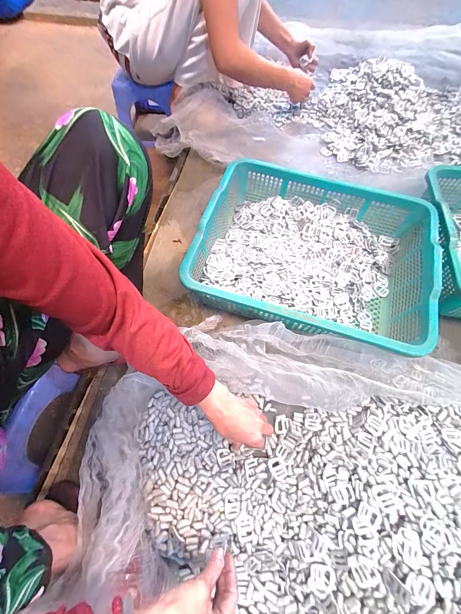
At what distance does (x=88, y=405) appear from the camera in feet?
1.733

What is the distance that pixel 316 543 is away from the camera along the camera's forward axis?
0.395 m

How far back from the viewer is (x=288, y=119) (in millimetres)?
944

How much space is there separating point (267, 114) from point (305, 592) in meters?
1.207

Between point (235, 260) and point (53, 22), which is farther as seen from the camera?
point (53, 22)

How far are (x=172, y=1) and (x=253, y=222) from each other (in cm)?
58.4

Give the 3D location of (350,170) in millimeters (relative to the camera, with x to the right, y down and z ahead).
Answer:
(383, -435, 860)

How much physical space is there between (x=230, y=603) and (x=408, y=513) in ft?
0.880

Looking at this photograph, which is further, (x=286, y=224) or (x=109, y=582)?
(x=286, y=224)

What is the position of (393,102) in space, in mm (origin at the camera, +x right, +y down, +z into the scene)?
(539, -676, 892)

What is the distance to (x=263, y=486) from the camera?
46.2cm

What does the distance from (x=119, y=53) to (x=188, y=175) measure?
366 mm

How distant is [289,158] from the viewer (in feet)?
2.811

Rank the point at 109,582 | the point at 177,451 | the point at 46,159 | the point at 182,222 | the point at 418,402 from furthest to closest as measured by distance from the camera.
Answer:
1. the point at 182,222
2. the point at 418,402
3. the point at 177,451
4. the point at 109,582
5. the point at 46,159

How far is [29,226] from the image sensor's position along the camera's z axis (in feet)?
0.619

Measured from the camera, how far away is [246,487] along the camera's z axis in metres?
0.458

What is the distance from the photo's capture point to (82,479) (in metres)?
0.401

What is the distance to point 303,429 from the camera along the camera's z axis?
0.502 m

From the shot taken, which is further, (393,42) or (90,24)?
(90,24)

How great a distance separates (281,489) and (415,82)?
4.165 feet

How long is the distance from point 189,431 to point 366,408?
0.326 meters

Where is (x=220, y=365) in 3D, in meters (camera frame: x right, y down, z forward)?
(-0.017, 0.106, 0.488)

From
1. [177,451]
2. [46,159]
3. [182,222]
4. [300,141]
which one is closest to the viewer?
[46,159]
